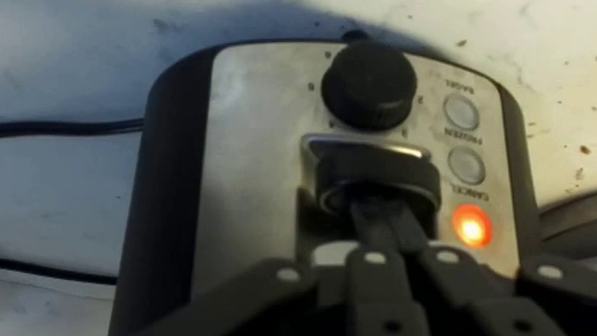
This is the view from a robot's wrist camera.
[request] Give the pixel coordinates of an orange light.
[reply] (472, 227)
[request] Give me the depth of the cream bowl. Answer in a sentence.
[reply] This photo doesn't show any cream bowl.
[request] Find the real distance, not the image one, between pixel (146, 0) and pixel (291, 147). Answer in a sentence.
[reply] The actual distance between pixel (146, 0) and pixel (291, 147) is close to 8.1 cm.
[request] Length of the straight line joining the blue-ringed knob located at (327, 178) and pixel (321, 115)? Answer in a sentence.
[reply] The camera can't see the blue-ringed knob from here.
